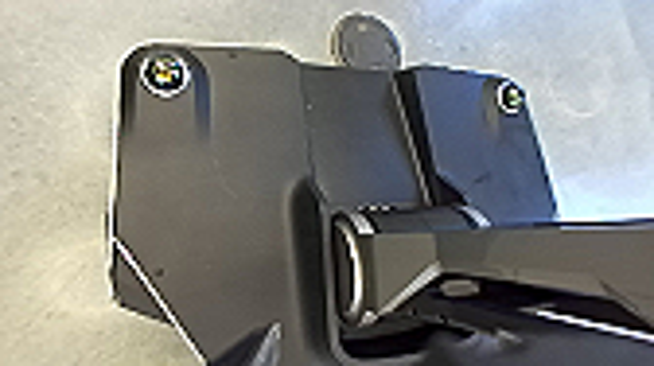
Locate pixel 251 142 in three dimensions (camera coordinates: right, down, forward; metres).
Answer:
(-0.096, -0.052, 0.446)

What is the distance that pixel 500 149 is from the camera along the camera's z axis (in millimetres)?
586

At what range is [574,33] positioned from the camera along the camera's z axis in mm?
1170

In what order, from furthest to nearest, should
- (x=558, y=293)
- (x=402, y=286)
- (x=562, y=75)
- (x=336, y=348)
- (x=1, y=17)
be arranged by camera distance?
(x=562, y=75), (x=1, y=17), (x=336, y=348), (x=402, y=286), (x=558, y=293)

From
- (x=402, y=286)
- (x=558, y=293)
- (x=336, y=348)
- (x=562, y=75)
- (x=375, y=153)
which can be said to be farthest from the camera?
(x=562, y=75)

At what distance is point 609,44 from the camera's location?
4.011 ft

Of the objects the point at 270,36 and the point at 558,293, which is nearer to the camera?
the point at 558,293

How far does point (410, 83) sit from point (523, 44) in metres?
0.741

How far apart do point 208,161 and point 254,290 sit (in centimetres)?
16.2

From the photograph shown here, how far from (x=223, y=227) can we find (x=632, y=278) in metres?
0.360

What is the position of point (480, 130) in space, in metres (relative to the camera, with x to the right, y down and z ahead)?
(0.254, -0.087, 0.583)

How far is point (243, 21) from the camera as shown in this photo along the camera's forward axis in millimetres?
795

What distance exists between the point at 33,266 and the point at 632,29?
6.136 feet

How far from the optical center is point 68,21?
0.674 metres

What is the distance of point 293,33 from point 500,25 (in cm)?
65.6

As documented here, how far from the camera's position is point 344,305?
14.86 inches

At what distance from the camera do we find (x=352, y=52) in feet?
2.819

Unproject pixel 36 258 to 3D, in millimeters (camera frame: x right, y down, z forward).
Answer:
(-508, 133, 617)

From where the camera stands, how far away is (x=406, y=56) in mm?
925

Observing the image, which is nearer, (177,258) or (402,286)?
(402,286)

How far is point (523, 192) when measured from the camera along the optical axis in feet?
1.892

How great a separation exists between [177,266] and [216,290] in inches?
1.96
